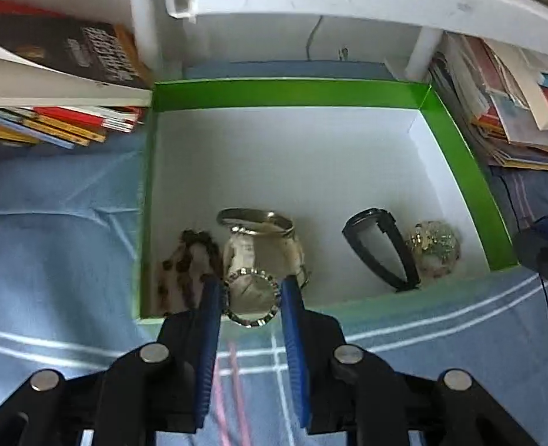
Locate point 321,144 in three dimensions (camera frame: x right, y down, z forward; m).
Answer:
(0.049, -0.079, 0.357)

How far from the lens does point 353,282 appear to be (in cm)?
29.1

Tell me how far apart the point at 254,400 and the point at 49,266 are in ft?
0.652

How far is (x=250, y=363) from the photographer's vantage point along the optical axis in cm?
25.3

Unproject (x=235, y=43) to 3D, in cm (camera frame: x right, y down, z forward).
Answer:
(-4.9, -23.7, 43.7)

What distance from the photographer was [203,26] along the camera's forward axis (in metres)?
0.403

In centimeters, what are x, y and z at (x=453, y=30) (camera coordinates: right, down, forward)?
(8.6, -8.8, 13.7)

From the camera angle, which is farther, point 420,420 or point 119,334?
point 119,334

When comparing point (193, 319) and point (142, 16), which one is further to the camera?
point (142, 16)

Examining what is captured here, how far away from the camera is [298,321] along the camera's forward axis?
3.93 inches

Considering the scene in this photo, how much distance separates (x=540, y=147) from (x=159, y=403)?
426 millimetres

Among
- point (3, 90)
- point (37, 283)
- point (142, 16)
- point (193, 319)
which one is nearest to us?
point (193, 319)

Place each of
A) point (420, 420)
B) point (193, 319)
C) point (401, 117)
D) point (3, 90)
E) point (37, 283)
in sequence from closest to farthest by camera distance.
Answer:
point (420, 420) < point (193, 319) < point (3, 90) < point (37, 283) < point (401, 117)

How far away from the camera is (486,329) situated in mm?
282

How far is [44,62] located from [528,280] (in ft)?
1.683

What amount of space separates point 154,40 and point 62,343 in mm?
305

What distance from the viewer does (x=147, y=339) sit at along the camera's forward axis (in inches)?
9.86

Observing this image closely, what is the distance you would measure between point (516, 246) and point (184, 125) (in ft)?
0.926

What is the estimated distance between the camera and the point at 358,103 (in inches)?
13.42

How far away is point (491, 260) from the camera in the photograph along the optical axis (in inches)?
10.60

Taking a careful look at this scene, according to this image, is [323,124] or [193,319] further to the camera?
[323,124]

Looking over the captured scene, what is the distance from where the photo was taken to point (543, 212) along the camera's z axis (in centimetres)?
34.9

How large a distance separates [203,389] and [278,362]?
192 mm
